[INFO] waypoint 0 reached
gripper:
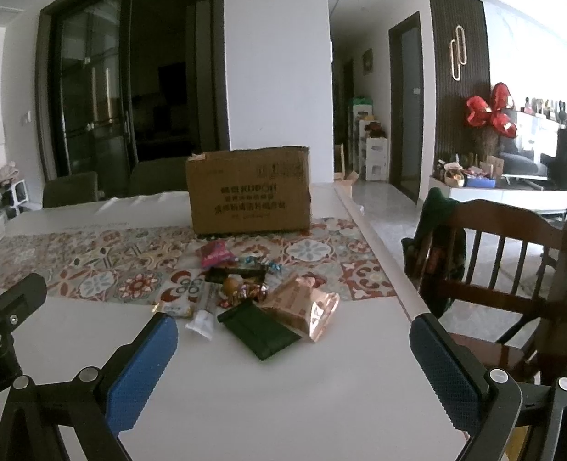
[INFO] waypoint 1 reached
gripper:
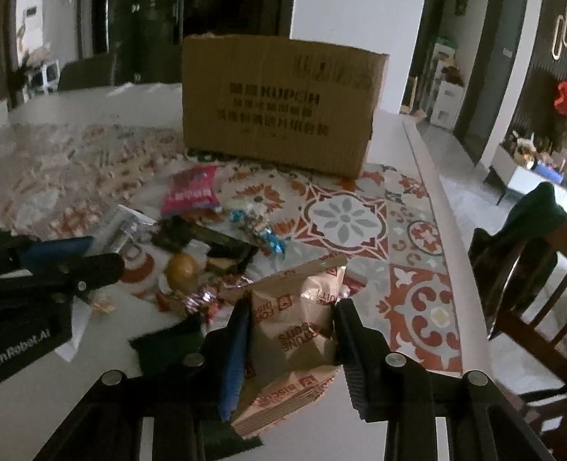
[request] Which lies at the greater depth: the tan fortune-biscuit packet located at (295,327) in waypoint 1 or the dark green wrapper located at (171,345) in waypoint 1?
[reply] dark green wrapper
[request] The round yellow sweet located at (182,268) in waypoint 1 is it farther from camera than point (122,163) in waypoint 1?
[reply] No.
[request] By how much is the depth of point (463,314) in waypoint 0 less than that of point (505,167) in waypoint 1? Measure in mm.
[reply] 370
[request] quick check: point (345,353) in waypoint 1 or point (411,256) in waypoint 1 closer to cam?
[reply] point (345,353) in waypoint 1
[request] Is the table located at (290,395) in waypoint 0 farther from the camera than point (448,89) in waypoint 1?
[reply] No.
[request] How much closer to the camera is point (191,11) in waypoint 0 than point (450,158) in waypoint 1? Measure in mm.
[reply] 878
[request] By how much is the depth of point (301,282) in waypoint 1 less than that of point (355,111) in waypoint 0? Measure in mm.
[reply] 3799
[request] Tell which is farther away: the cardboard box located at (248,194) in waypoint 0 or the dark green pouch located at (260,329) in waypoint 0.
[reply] cardboard box
